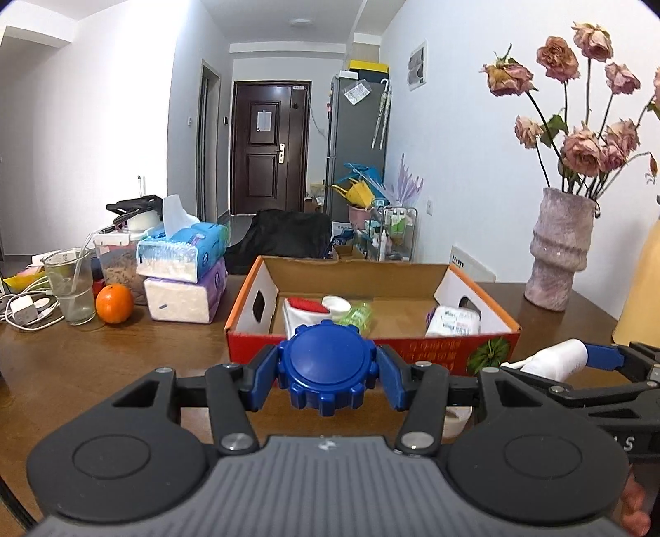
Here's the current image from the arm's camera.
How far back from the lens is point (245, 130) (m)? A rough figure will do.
Roughly 4.2 meters.
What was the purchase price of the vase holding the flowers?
The photo does not show what the vase cost, so I cannot tell.
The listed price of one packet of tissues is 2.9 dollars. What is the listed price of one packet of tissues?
2.9 dollars
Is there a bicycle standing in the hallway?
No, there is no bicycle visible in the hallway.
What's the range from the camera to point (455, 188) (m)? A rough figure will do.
Looks like 1.5 meters.
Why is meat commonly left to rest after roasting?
Resting allows the juices to redistribute, so that less liquid is lost when the meat is carved.
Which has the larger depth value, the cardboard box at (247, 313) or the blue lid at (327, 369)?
My answer is the cardboard box.
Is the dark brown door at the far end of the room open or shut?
It is shut.
